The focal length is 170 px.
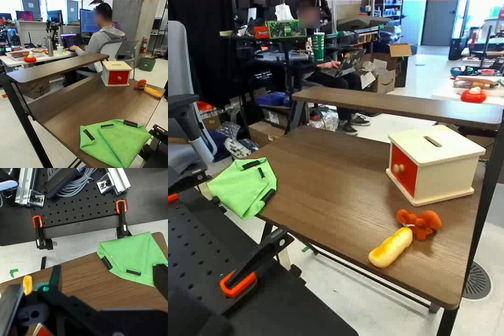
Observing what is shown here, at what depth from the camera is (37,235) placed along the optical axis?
1.815 feet

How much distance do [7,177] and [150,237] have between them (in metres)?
0.45

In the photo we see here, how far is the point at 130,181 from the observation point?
550mm

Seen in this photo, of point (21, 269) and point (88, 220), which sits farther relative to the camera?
point (21, 269)

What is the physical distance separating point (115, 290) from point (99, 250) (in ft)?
0.50

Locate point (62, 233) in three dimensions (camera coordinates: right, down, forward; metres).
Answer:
(-0.073, -0.062, 0.573)

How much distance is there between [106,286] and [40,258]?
0.90 meters

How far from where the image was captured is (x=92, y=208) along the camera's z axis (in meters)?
0.55

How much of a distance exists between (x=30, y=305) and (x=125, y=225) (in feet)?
1.54

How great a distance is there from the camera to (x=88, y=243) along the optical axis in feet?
4.45

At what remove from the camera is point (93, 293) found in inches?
24.31

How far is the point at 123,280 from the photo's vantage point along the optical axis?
60.5 centimetres

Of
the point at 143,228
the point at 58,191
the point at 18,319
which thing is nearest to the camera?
the point at 18,319

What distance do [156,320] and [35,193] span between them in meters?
0.54

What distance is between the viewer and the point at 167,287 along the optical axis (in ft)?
0.46

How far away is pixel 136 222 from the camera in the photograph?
1.824 ft

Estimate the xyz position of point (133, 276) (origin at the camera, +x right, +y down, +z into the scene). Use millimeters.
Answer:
(169, 86, 592)

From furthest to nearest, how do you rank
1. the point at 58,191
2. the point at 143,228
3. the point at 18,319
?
the point at 143,228 > the point at 58,191 > the point at 18,319

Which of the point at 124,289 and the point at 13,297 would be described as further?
the point at 124,289

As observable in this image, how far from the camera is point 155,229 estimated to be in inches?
48.83

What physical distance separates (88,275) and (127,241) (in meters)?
0.18

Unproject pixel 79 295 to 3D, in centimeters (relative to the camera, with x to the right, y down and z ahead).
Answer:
(-1.8, 15.7, 62.3)

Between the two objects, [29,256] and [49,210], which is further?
[29,256]
